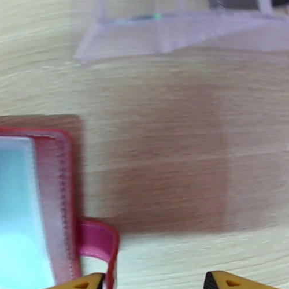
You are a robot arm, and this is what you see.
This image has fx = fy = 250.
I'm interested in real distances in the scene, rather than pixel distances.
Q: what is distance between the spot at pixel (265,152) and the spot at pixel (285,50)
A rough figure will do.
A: About 47mm, straight-line.
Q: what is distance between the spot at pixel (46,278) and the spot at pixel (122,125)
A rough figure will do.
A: About 94mm, straight-line.
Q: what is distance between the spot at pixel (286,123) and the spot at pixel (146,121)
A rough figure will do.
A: About 62mm, straight-line.
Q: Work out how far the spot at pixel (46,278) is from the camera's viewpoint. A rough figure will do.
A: About 111mm from the camera.
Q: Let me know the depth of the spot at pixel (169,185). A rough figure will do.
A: I'd say 101mm.
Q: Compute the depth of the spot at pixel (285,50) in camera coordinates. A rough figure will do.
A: Looks like 86mm.
